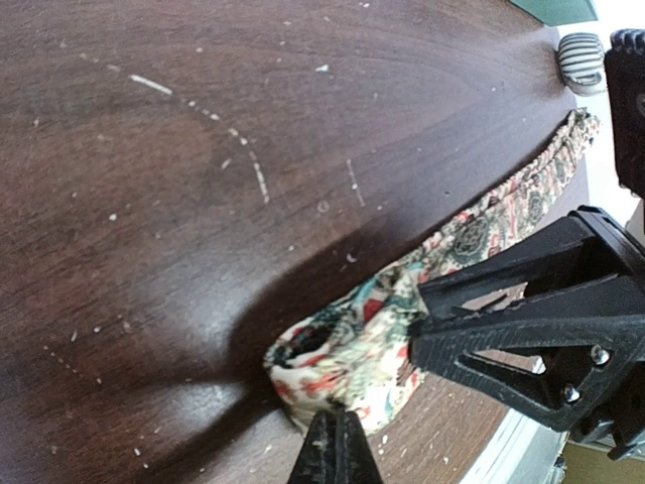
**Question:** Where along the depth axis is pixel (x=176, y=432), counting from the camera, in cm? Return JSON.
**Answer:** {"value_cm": 8.2}

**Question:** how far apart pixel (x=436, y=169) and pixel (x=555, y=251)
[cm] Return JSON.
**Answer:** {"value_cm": 7.1}

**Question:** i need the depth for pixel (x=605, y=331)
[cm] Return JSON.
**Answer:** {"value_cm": 7.4}

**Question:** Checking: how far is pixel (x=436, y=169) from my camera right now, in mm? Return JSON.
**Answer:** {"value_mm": 156}

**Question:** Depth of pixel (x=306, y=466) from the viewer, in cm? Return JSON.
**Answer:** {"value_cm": 6.4}

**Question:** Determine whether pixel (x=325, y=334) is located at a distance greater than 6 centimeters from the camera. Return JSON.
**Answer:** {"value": true}

